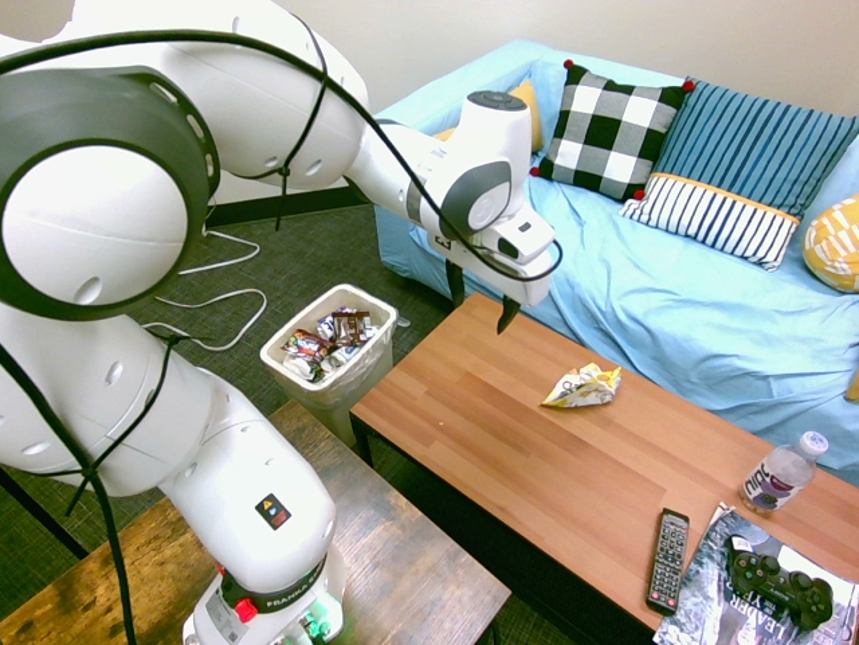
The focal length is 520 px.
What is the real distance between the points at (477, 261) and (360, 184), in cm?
21.2
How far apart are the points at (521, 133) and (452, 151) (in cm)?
8.7
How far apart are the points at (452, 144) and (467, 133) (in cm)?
2.0
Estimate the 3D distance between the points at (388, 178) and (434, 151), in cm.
5.9
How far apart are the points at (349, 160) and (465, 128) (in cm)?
23.0
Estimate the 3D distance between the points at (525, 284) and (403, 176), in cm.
22.5
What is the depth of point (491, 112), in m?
0.563
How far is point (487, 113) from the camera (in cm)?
56.3
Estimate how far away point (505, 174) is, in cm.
57.1
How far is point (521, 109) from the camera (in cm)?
57.2
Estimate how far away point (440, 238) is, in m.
0.774
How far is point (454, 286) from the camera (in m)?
0.828
